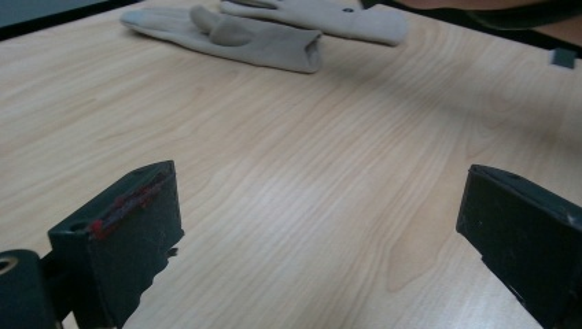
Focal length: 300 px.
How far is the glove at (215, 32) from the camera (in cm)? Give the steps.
Physical size ~ 23.5 cm
Edge pixels: (124, 13), (319, 55)
Apparent size = sqrt((319 - 124)**2 + (55 - 13)**2) = 199 px
Depth = focal length * physical size / apparent size = 300 * 23.5 / 199 = 35.4 cm
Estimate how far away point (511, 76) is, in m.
0.30
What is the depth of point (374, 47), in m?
0.34
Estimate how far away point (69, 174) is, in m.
0.21
